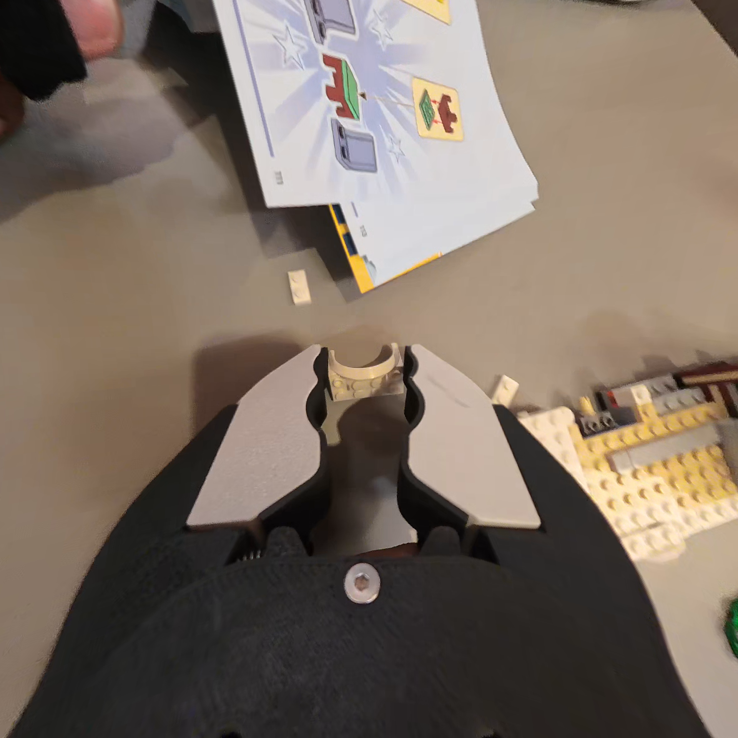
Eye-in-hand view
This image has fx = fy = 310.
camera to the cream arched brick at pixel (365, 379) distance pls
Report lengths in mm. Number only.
128
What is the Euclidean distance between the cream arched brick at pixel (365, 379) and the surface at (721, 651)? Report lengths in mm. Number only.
208
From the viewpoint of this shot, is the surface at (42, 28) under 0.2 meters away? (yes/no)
yes
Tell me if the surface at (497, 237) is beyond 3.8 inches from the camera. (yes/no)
yes
